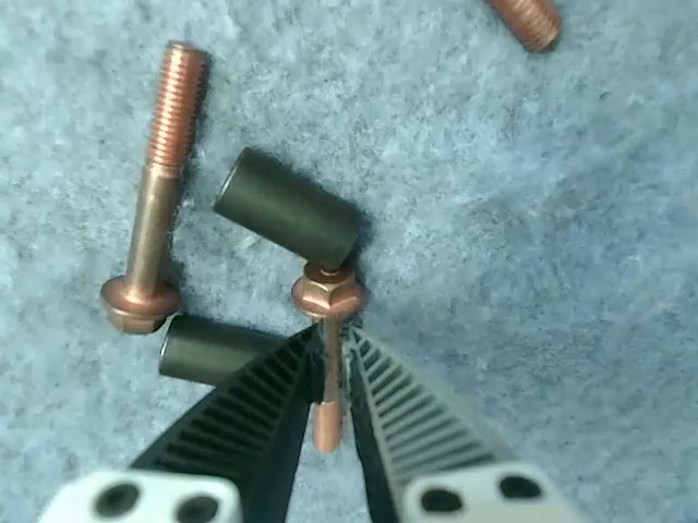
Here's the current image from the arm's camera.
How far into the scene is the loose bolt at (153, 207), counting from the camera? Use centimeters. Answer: Around 12.2 cm.
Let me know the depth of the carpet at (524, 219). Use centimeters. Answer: Around 13.3 cm.
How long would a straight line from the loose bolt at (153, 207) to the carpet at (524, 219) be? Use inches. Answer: Around 3.8 in.
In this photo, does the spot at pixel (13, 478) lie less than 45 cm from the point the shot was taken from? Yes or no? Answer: Yes.
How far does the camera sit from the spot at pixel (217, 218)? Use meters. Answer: Around 0.133 m.
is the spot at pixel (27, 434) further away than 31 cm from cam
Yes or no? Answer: No.
